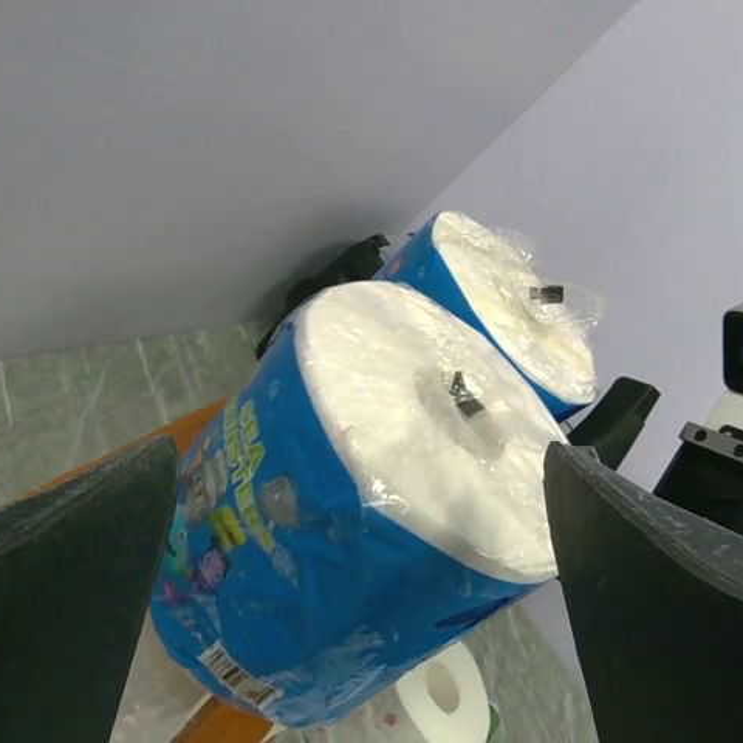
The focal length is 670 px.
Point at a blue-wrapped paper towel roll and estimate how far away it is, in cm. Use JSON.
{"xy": [356, 534], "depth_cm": 16.2}
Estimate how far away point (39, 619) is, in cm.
9.0
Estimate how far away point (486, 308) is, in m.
0.266
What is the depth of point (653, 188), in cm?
77.0
